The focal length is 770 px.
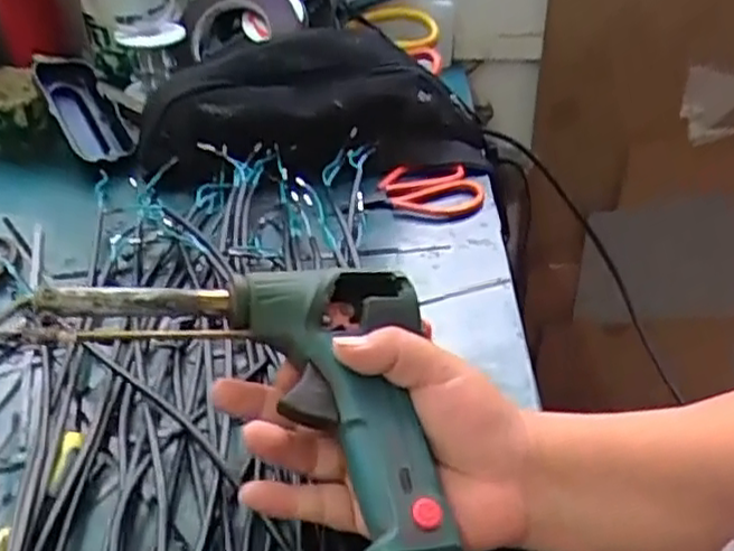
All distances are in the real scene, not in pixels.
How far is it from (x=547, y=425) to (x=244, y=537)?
147 mm

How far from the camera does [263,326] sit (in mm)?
353

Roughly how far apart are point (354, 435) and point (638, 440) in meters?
0.135

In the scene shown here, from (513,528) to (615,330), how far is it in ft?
2.103

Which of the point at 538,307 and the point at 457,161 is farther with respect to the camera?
the point at 538,307

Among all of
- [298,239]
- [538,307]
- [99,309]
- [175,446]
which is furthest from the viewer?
[538,307]

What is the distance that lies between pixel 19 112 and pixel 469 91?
15.27 inches

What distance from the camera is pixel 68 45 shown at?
30.02 inches

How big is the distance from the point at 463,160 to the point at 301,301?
11.35 inches

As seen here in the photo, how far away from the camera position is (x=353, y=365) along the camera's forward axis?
13.43 inches

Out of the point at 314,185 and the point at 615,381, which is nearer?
the point at 314,185

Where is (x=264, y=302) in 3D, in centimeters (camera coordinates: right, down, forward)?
(-4.7, 1.3, 35.2)

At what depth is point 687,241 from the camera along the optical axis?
34.59 inches

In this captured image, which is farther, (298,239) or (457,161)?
(457,161)

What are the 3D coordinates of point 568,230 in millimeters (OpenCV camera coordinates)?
(232, -52, 884)

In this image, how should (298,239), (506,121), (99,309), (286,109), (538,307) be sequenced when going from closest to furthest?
(99,309)
(298,239)
(286,109)
(506,121)
(538,307)

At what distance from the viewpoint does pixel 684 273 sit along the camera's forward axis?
35.49 inches

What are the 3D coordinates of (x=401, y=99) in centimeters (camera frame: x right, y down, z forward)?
(2.6, -13.6, 59.4)

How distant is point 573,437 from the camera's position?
1.149ft

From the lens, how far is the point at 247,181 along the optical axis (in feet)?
1.859

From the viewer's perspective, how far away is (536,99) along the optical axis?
773mm

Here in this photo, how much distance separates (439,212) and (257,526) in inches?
11.64

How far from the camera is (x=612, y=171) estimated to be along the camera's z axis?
0.870m
